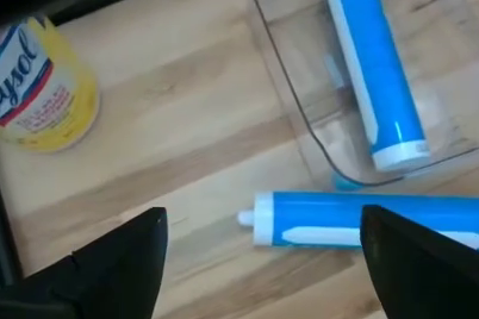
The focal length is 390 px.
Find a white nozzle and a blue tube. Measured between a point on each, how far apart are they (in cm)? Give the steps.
White nozzle: pixel (246, 216), depth ≈ 34.0 cm
Blue tube: pixel (399, 148), depth ≈ 33.4 cm
Offset across the image ≈ 14.6 cm
Depth offset = 34.0 − 33.4 = 0.6 cm
Distance = √(offset across the image² + depth offset²) = √(14.6² + 0.6²) = 14.6 cm
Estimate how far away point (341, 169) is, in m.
0.379
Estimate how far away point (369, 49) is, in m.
0.359
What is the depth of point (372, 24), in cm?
36.4
